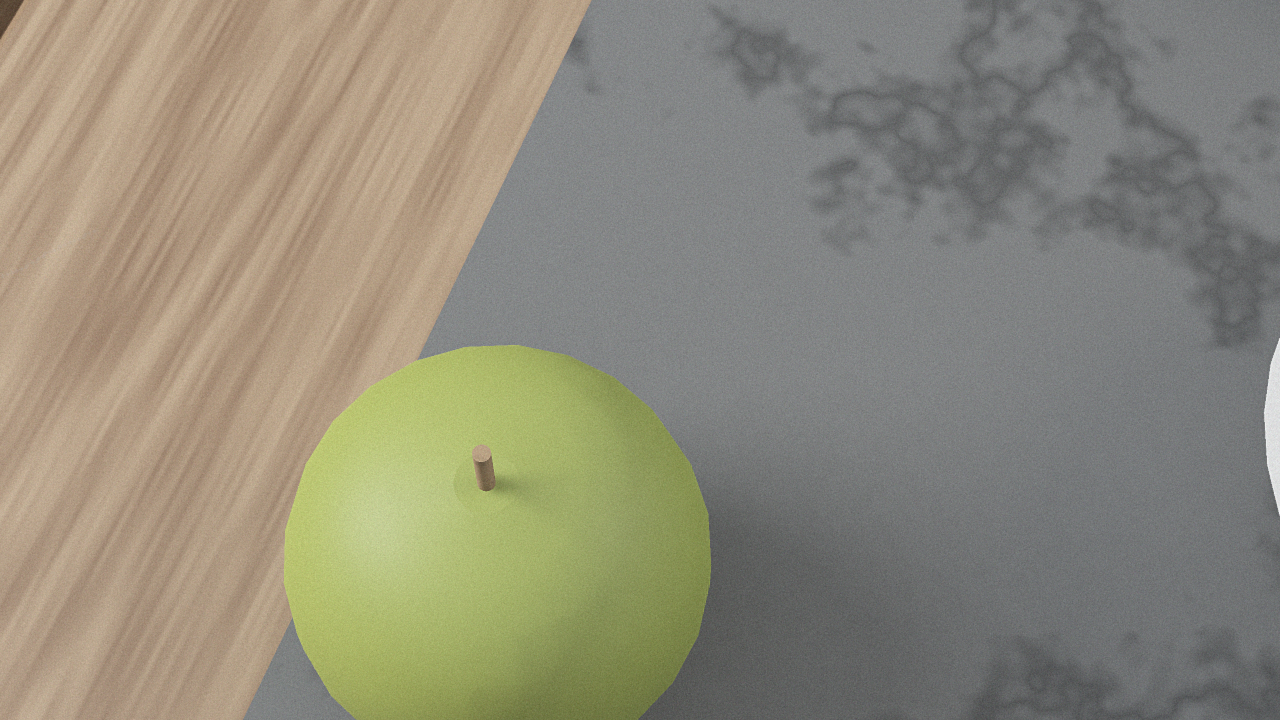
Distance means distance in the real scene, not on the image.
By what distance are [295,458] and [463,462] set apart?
71 mm

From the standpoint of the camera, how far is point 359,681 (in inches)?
12.55

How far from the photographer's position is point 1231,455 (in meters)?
0.38

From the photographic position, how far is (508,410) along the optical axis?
0.32 meters

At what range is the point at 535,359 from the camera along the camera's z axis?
13.01 inches

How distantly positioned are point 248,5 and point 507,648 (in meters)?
0.15

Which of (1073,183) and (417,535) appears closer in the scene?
(417,535)

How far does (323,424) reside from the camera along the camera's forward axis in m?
0.38

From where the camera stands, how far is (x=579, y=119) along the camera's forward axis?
0.40 meters

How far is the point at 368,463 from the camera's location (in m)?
0.32

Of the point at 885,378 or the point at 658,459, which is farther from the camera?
the point at 885,378

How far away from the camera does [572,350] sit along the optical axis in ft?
1.26

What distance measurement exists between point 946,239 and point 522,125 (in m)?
0.08

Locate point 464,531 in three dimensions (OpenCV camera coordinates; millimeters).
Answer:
(-23, 23, 311)

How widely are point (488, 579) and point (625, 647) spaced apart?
2.2cm

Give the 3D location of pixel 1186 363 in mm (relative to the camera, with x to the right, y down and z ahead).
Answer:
(90, 1, 383)

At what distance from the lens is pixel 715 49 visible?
0.41m

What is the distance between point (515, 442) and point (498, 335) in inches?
2.83

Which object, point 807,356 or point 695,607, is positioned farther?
point 807,356

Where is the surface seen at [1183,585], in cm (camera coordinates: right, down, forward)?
(8.6, 3.6, 36.7)

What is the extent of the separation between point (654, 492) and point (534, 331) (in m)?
0.07
